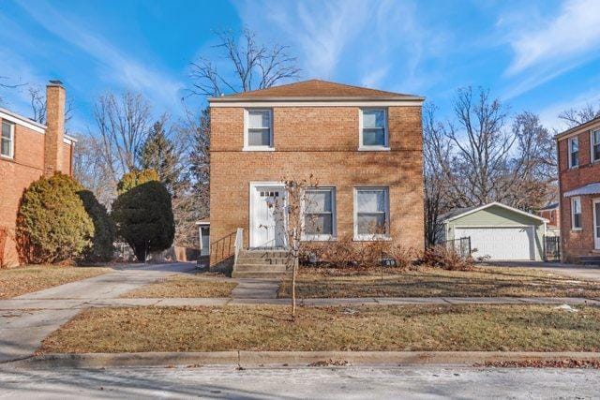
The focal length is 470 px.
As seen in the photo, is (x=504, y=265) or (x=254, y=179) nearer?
(x=254, y=179)

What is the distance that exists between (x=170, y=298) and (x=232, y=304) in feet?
5.59

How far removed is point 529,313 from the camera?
8.05 metres

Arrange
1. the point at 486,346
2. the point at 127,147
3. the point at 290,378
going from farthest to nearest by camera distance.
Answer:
the point at 127,147 > the point at 486,346 > the point at 290,378

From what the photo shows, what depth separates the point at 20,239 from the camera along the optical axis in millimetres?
18031

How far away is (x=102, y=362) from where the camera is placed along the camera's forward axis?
5.75 m

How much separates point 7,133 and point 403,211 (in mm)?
15195

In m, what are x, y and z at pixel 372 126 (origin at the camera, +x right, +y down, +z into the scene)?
(2.54, -2.55, 16.28)

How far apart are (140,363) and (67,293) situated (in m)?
5.72

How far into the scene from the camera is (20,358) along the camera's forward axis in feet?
19.3

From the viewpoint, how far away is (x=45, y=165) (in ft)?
65.3

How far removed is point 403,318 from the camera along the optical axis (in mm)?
7648

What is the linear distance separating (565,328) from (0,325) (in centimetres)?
876

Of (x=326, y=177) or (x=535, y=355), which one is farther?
(x=326, y=177)

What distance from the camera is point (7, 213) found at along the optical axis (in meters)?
17.4

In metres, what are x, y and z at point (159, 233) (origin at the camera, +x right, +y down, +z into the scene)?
(-7.95, 1.91, 26.47)

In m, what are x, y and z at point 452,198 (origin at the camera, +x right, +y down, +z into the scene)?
(12.19, -0.15, 37.34)

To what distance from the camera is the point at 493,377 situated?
5332 millimetres

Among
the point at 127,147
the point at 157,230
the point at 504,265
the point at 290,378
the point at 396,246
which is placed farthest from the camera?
the point at 127,147

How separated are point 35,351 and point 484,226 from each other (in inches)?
985

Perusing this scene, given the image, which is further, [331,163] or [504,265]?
[504,265]

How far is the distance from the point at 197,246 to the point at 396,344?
38382mm

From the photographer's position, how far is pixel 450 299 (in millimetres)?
9570
